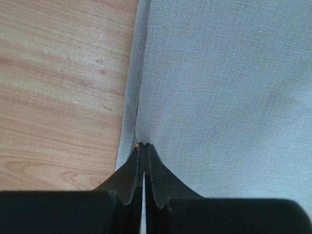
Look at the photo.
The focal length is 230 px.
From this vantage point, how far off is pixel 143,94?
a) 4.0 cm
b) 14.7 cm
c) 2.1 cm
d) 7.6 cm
b
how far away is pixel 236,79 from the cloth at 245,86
0.8 cm
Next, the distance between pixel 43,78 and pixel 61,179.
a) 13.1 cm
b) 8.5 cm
b
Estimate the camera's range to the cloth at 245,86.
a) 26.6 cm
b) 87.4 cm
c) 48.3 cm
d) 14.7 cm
d
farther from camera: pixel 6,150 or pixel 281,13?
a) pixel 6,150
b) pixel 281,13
a
